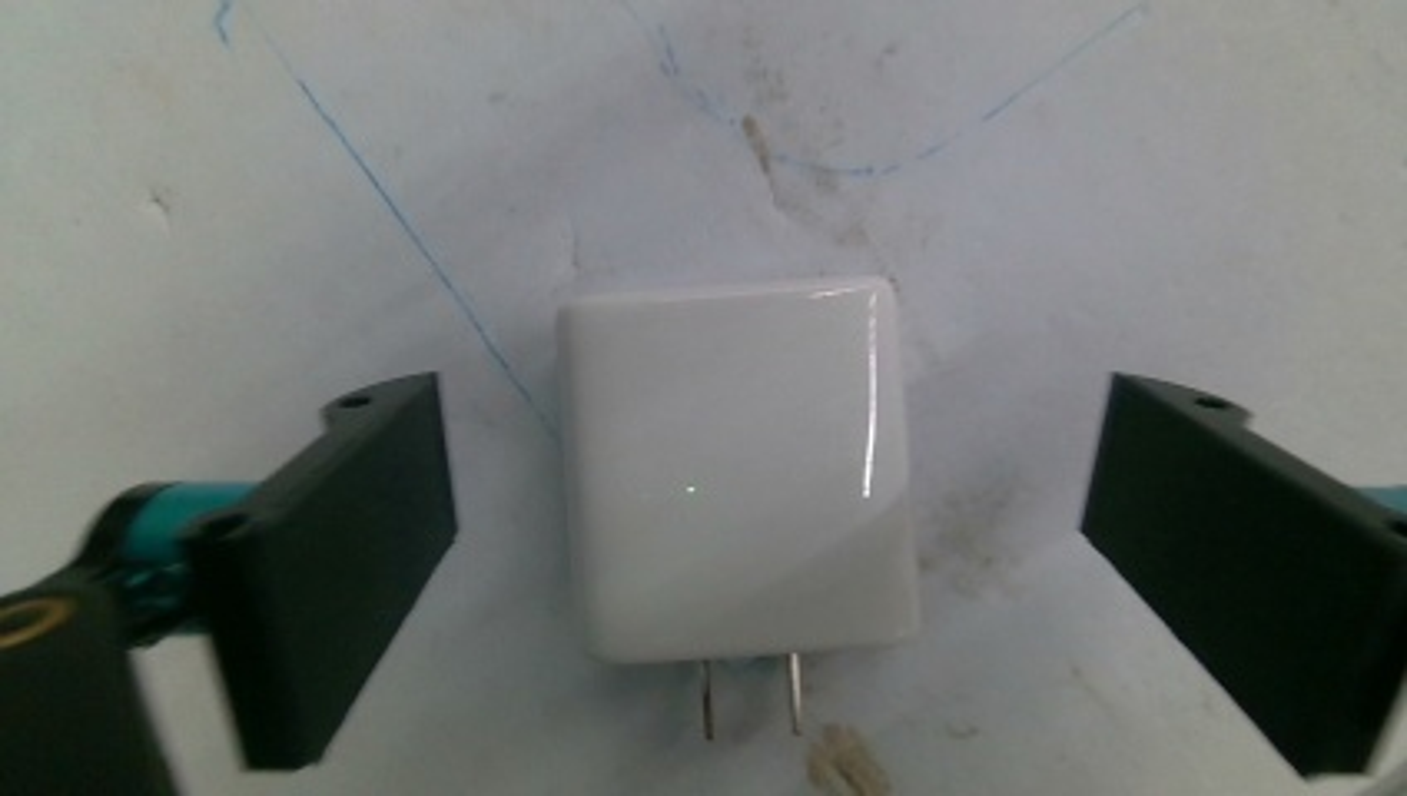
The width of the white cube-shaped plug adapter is 4.5 centimetres.
